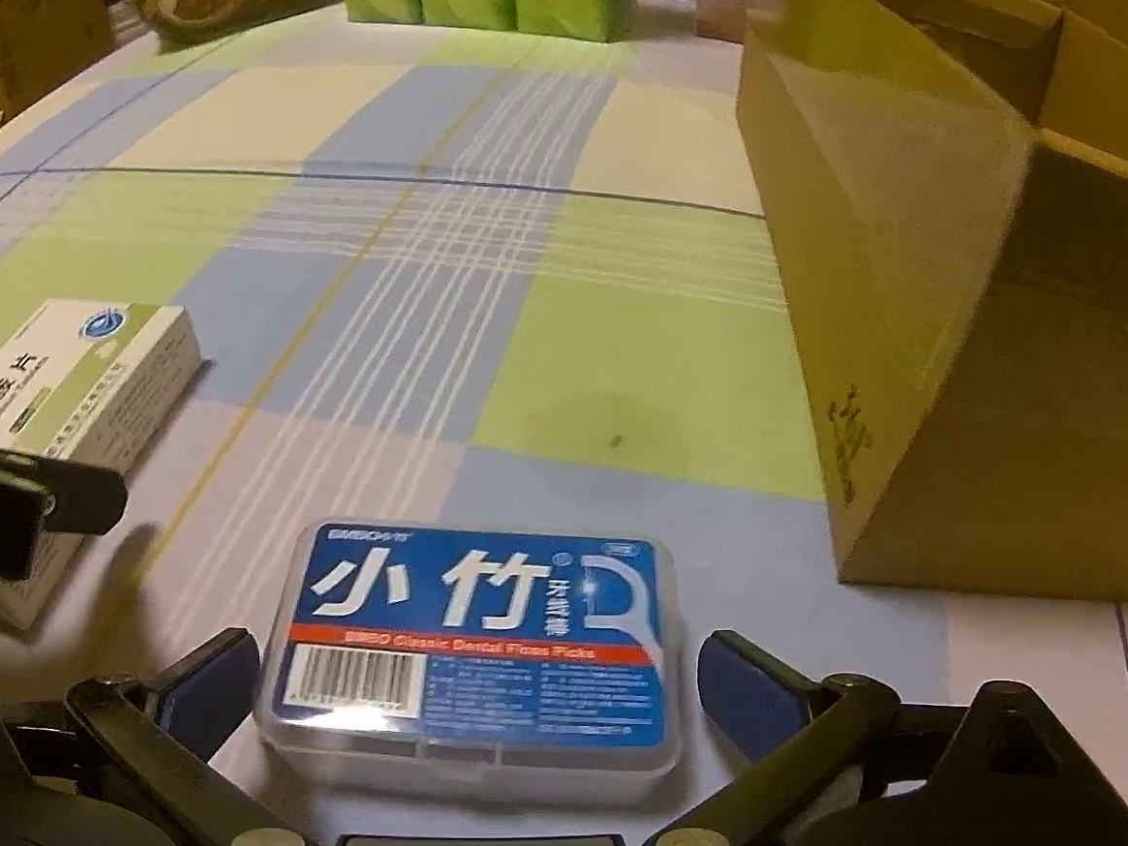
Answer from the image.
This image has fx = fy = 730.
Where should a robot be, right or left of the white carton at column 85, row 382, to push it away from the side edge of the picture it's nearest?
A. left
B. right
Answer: A
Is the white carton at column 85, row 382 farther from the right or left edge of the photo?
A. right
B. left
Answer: A
